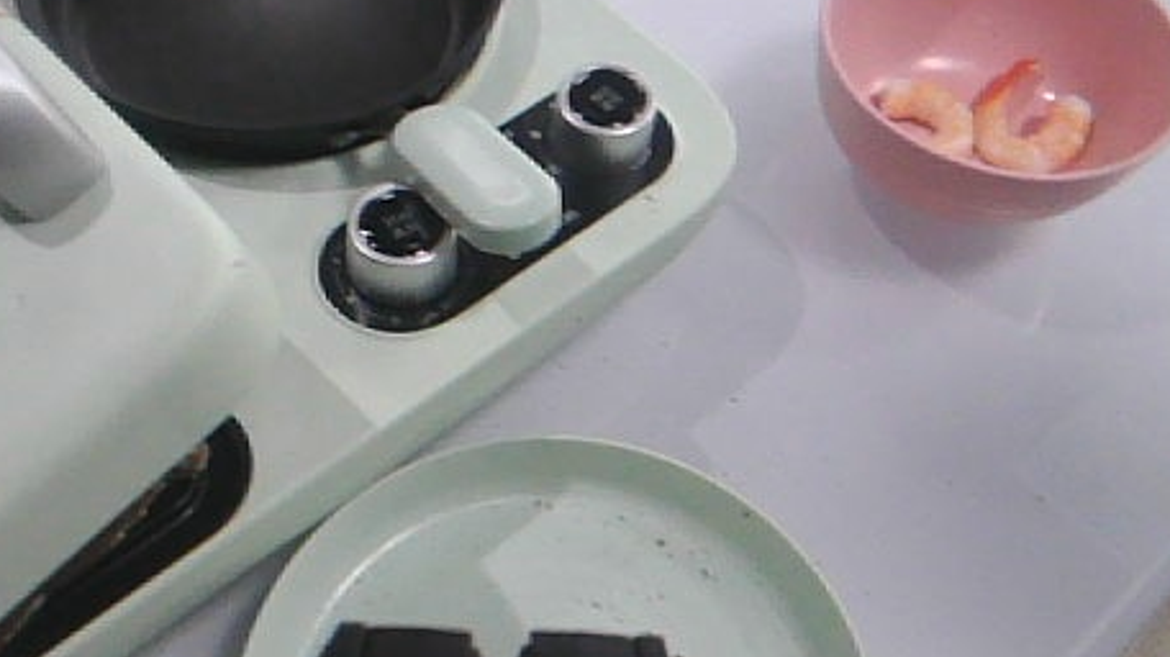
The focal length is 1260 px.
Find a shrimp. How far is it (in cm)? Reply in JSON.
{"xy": [919, 101], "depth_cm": 50.2}
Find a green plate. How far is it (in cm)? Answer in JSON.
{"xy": [496, 542], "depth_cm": 40.1}
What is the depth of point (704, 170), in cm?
41.8
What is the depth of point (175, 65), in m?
0.432
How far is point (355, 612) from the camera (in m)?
0.386
